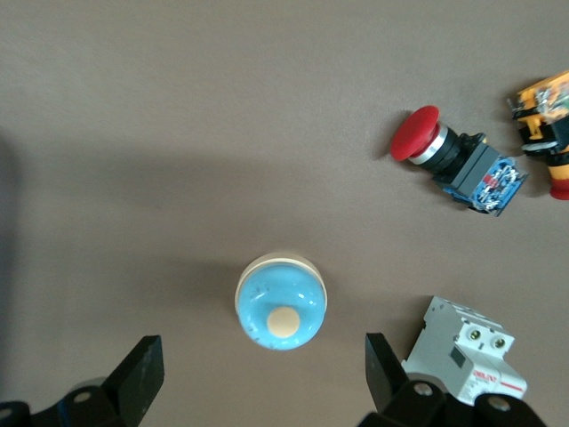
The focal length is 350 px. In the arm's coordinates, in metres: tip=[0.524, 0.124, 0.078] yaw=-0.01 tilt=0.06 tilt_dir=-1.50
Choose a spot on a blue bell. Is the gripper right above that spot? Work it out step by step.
Blue bell: pixel (282, 303)
Going straight down, the gripper lands at: (267, 297)
Gap right in the image ≈ 0.009 m
Gap up in the image ≈ -0.004 m
Image right, in the arm's axes = (cos(yaw), sin(yaw)) = (cos(-0.01), sin(-0.01)) = (1.000, -0.010)
Image up, in the arm's axes = (-sin(yaw), cos(yaw)) = (0.010, 1.000)
Move = gap right × image right + gap up × image up = 0.009 × (1.000, -0.010) + (-0.004) × (0.010, 1.000) = (0.009, -0.004) m
New position = tip + move = (0.524, 0.124) + (0.009, -0.004) = (0.533, 0.120) m
Length of the move = √(0.009² + (-0.004)²) = 0.010 m
Lined up (within 0.02 m)? 0.010 < 0.02, so yes
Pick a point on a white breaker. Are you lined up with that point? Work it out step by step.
White breaker: pixel (467, 351)
Going straight down, the gripper lands at: (267, 297)
Gap right in the image ≈ 0.122 m
Gap up in the image ≈ -0.035 m
Image right, in the arm's axes = (cos(yaw), sin(yaw)) = (cos(-0.01), sin(-0.01)) = (1.000, -0.010)
Image up, in the arm's axes = (-sin(yaw), cos(yaw)) = (0.010, 1.000)
Move = gap right × image right + gap up × image up = 0.122 × (1.000, -0.010) + (-0.035) × (0.010, 1.000) = (0.122, -0.036) m
New position = tip + move = (0.524, 0.124) + (0.122, -0.036) = (0.646, 0.088) m
Length of the move = √(0.122² + (-0.036)²) = 0.127 m
Lined up (within 0.02 m)? 0.127 ≥ 0.02, so no
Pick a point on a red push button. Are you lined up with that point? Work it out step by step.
Red push button: pixel (453, 156)
Going straight down, the gripper lands at: (267, 297)
Gap right in the image ≈ 0.114 m
Gap up in the image ≈ 0.084 m
Image right, in the arm's axes = (cos(yaw), sin(yaw)) = (cos(-0.01), sin(-0.01)) = (1.000, -0.010)
Image up, in the arm's axes = (-sin(yaw), cos(yaw)) = (0.010, 1.000)
Move = gap right × image right + gap up × image up = 0.114 × (1.000, -0.010) + 0.084 × (0.010, 1.000) = (0.115, 0.083) m
New position = tip + move = (0.524, 0.124) + (0.115, 0.083) = (0.639, 0.207) m
Length of the move = √(0.115² + 0.083²) = 0.142 m
Lined up (within 0.02 m)? 0.142 ≥ 0.02, so no
